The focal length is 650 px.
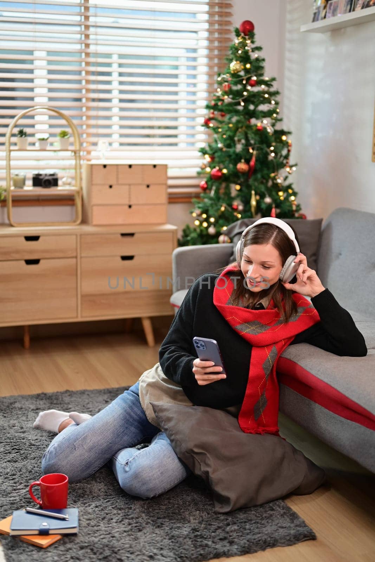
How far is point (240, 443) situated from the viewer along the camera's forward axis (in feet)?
6.73

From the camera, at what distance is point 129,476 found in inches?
80.2

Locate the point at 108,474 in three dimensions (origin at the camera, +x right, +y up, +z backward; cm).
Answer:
(-27, -67, -225)

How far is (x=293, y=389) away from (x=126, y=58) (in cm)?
264

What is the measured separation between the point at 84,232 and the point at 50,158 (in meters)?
0.63

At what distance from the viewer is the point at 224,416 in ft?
7.04

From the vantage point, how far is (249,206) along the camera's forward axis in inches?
154

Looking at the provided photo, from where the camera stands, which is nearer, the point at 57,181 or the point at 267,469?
the point at 267,469

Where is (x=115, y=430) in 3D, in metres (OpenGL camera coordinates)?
(-0.24, -0.49, -2.14)

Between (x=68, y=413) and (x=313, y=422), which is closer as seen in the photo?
(x=313, y=422)

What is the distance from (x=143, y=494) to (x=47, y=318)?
1.80m

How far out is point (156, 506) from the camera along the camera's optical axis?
2.04 metres

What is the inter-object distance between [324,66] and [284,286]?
2.28 metres

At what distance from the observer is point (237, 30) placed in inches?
147

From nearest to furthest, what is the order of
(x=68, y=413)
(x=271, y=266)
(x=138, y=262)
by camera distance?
(x=271, y=266) → (x=68, y=413) → (x=138, y=262)

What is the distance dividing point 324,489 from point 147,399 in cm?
67

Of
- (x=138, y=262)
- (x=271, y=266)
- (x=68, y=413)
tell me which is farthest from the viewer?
(x=138, y=262)

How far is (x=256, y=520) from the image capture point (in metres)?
1.96

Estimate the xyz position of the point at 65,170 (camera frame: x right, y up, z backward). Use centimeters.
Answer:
(-76, 68, -404)

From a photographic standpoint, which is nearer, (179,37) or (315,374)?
(315,374)

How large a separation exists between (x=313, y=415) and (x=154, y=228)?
75.5 inches

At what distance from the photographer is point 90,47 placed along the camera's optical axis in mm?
3959

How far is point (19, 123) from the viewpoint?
12.8 feet
